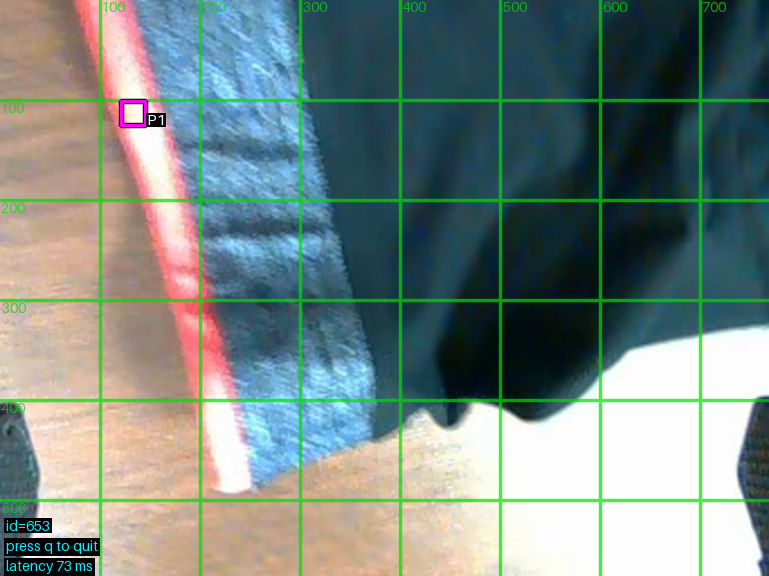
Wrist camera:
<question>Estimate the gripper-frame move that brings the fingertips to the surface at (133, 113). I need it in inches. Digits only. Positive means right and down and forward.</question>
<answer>-2.4, -0.4, +3.8</answer>
